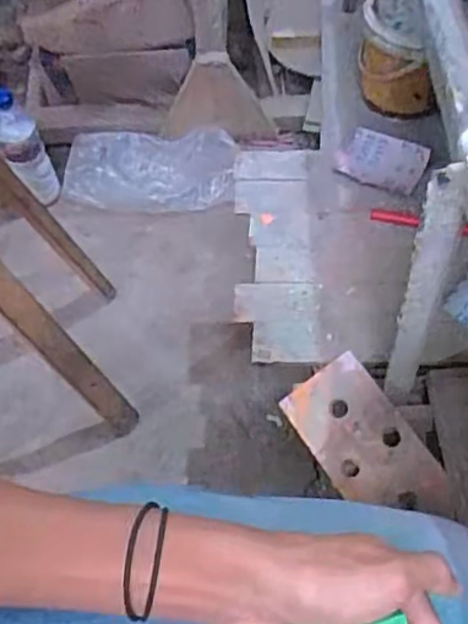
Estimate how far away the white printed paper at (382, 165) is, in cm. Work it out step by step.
Endpoints: (339, 150), (423, 175)
Real span ≈ 10.9 cm
Apparent span = √((423 - 339)² + (175 - 150)²) = 88 px
Focal length ≈ 680 px
Distance = focal length × real span / apparent span = 680 × 10.9 / 88 = 84.2 cm
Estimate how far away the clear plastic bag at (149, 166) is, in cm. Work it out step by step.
Endpoints: (63, 174), (234, 169)
Real span ≈ 30.2 cm
Apparent span = √((234 - 63)² + (174 - 169)²) = 171 px
Distance = focal length × real span / apparent span = 680 × 30.2 / 171 = 120.1 cm
